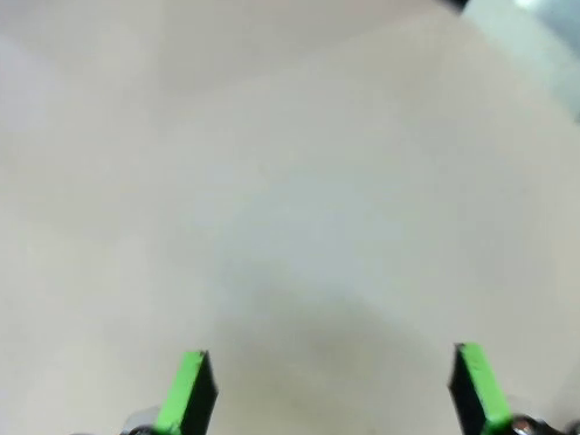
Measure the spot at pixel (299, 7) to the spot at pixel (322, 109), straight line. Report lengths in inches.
3.6 in
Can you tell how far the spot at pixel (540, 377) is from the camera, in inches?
11.1 in
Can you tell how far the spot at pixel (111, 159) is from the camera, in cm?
28.4 cm
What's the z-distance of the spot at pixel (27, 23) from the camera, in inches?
11.7 in
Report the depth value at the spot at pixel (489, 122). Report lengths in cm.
30.6 cm
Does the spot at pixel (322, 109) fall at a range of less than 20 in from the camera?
yep
